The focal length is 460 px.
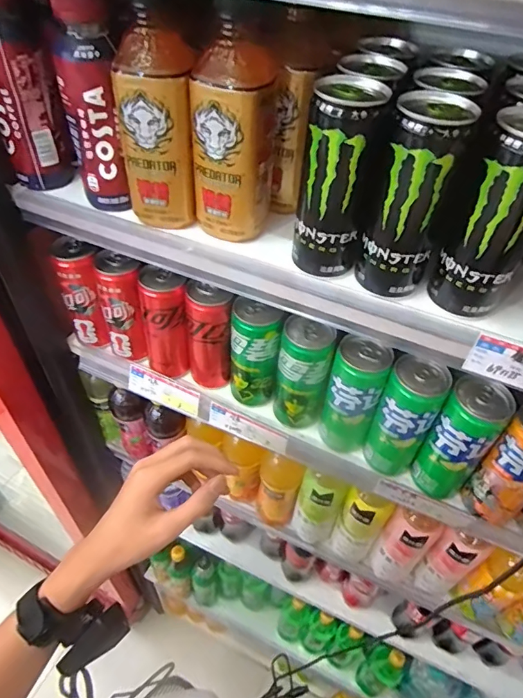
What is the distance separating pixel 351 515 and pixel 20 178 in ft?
1.835

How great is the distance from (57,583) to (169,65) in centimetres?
44.9

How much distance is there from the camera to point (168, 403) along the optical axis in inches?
23.90

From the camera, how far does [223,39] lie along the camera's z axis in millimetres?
335

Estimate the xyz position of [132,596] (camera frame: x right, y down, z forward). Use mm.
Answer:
(-407, 776, 1447)

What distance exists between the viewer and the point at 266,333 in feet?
1.600

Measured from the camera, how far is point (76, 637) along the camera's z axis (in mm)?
427

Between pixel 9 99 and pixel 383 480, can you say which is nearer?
pixel 9 99

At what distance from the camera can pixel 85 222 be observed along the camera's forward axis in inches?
17.93

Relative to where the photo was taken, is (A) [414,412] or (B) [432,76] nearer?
(B) [432,76]

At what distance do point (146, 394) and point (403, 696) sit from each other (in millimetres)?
949

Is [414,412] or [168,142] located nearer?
[168,142]

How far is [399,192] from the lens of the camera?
32.4 cm

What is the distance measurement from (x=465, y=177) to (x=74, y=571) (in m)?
0.450

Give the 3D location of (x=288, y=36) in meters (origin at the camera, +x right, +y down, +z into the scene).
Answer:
(0.022, -0.253, 0.374)

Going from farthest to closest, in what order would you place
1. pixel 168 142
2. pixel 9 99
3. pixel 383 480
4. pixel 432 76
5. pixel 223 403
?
1. pixel 223 403
2. pixel 383 480
3. pixel 9 99
4. pixel 168 142
5. pixel 432 76

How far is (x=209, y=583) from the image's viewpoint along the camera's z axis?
110.1 centimetres

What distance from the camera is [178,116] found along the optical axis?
37.1 cm

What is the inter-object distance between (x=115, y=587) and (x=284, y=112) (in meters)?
1.477

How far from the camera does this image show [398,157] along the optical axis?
30.8 centimetres

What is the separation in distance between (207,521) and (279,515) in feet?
0.965

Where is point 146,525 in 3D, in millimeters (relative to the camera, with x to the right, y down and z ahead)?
(-101, 156, 406)

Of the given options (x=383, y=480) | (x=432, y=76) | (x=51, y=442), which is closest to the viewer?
(x=432, y=76)
